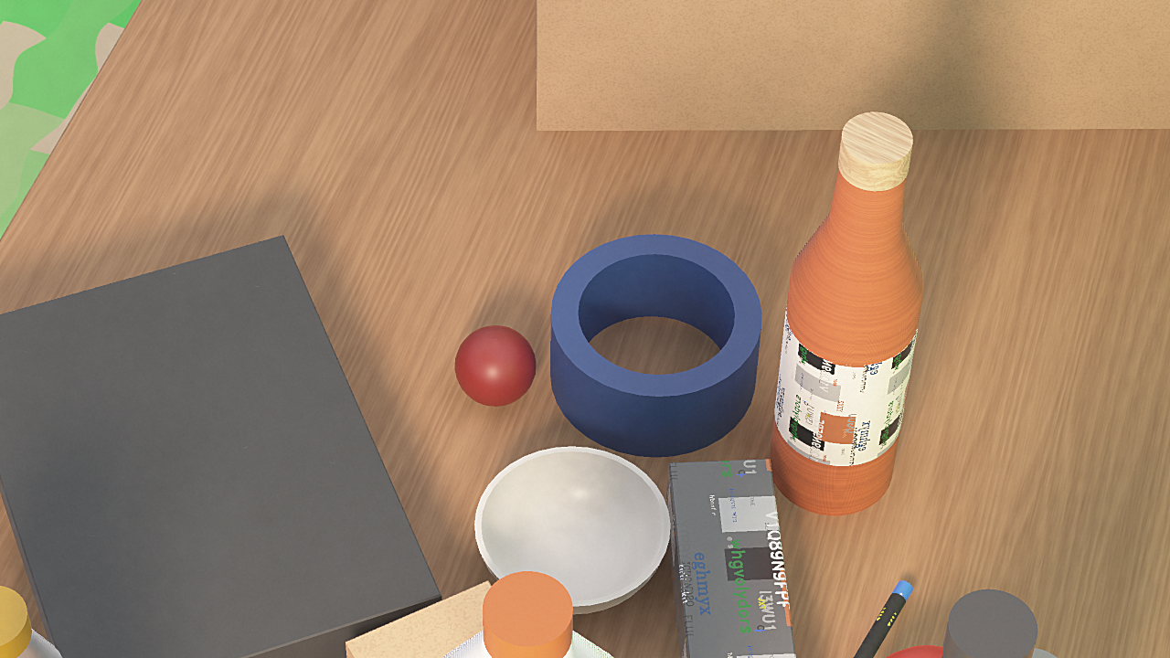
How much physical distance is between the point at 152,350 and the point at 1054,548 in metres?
0.440

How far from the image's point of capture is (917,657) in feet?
3.967

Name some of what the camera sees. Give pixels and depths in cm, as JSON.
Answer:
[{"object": "bottle", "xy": [849, 332], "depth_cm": 121.9}, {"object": "ball", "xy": [495, 366], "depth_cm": 133.5}]

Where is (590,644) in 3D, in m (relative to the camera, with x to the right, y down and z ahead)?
(0.002, 0.110, 0.963)

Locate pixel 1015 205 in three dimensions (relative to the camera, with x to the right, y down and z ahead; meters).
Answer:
(0.226, -0.065, 1.455)

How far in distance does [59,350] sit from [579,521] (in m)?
0.262

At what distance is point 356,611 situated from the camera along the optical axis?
1232 mm

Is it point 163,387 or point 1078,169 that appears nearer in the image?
point 163,387

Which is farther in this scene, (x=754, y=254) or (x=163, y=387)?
(x=754, y=254)

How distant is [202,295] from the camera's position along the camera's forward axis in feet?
4.421

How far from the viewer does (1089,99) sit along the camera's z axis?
58.00 inches

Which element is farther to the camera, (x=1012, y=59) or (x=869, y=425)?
(x=1012, y=59)

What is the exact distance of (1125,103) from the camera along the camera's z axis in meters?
1.476

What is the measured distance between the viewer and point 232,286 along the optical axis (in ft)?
4.434

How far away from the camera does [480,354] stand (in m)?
1.337

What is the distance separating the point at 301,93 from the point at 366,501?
0.312 meters

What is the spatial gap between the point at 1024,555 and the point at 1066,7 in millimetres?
295

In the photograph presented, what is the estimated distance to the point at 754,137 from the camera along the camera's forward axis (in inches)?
58.39
